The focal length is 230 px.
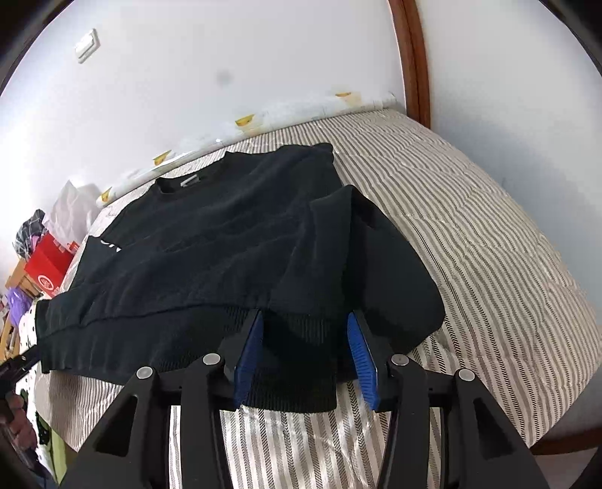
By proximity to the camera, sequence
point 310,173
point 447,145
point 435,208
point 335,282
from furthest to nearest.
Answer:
point 447,145
point 310,173
point 435,208
point 335,282

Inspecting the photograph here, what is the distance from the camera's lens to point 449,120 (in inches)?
15.75

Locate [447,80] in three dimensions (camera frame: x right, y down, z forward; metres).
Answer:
(0.316, -0.392, 0.331)

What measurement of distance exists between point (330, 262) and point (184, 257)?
0.464 feet

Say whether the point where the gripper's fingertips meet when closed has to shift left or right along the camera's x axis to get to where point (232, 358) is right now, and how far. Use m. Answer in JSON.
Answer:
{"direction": "left", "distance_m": 0.028}

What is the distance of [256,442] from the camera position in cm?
11.6

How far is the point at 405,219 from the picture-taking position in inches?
8.46

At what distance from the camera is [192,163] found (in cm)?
47.3

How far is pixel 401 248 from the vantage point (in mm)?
154

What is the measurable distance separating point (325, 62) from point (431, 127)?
32.2 cm

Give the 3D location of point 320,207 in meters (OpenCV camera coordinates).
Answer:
(0.011, -0.036, 0.169)

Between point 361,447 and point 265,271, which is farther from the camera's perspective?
point 265,271

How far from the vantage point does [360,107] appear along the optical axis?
0.446 meters

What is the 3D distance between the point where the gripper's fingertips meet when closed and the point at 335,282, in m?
0.027

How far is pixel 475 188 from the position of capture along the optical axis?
22.5 centimetres

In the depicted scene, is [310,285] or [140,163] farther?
[140,163]

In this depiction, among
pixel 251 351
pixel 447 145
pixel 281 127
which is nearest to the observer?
pixel 251 351

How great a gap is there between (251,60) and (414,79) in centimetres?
40.3

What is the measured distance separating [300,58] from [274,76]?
7.9 centimetres

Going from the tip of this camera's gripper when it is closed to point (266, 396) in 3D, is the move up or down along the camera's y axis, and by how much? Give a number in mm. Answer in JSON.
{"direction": "down", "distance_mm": 42}

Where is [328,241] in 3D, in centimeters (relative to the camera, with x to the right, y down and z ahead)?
(1.5, -0.9, 15.0)

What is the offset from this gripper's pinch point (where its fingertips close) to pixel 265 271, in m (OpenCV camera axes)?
(-0.029, -0.026, 0.030)

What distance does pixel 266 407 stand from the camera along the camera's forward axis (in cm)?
11.0

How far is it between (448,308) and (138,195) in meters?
0.644

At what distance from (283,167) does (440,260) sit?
203 mm

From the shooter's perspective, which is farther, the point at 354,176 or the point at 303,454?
the point at 354,176

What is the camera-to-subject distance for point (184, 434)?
0.042 meters
